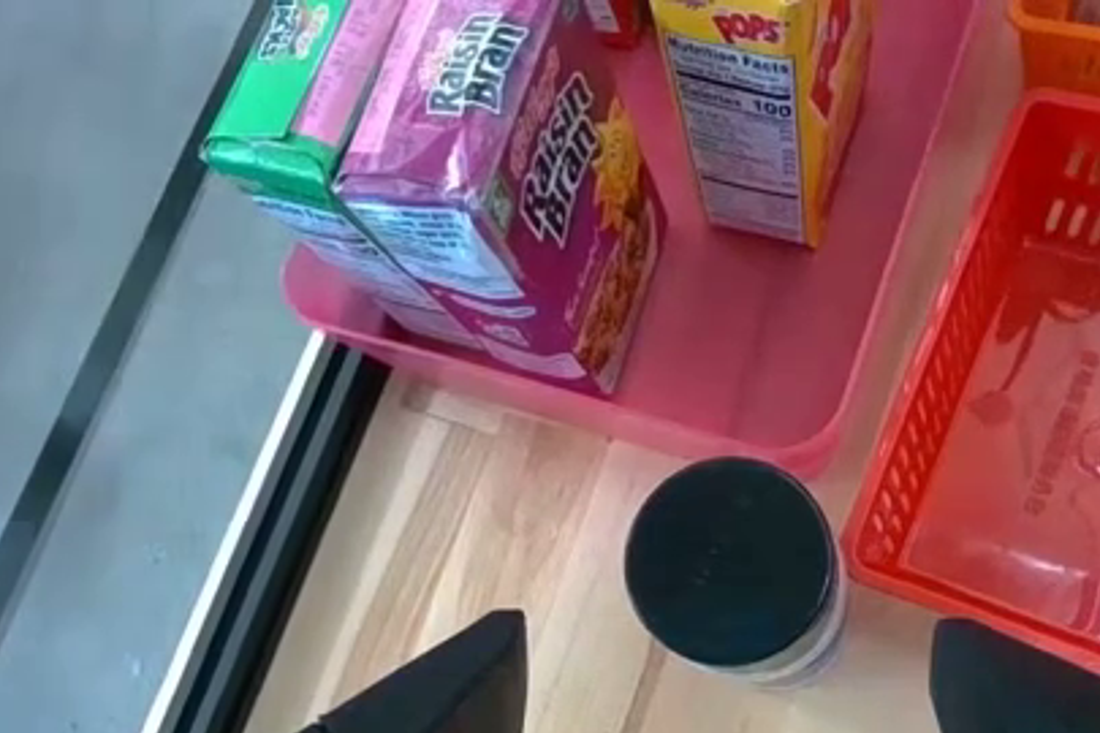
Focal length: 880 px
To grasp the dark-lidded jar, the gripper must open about five centimetres.
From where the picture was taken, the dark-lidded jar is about eighteen centimetres away.
